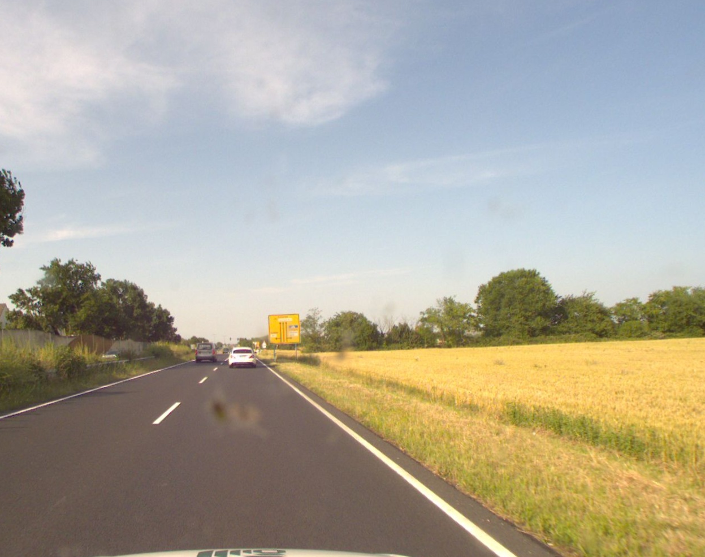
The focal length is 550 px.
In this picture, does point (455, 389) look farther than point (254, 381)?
No

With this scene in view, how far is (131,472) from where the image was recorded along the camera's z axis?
237 inches

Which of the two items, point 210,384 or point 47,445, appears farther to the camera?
point 210,384

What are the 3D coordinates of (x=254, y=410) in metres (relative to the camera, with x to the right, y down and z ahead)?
(-2.34, 3.05, 12.46)

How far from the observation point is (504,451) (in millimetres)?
8012

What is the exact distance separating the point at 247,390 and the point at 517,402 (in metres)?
8.30

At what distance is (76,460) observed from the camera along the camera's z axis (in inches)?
260

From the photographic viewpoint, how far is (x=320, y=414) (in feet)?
38.8

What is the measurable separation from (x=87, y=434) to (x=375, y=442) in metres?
4.96

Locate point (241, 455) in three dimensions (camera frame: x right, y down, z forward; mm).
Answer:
(-1586, 2462, 7386)

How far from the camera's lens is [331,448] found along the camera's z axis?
7937 millimetres

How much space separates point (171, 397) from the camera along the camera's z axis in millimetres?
15645

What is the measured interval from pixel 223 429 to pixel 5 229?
34028 millimetres

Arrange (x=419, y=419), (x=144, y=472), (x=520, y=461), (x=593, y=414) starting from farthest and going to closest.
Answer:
(x=593, y=414)
(x=419, y=419)
(x=520, y=461)
(x=144, y=472)

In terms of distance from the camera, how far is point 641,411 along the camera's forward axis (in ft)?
44.8

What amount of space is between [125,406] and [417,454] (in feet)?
28.5

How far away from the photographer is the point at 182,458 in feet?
22.6

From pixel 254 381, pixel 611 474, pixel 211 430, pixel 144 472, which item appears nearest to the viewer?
pixel 144 472

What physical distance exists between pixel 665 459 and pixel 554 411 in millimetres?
3758

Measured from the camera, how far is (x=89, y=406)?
12900 millimetres

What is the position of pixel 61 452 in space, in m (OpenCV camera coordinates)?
(-4.20, 2.46, 7.05)

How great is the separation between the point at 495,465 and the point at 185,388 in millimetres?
13877

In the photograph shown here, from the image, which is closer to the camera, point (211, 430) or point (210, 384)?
point (211, 430)
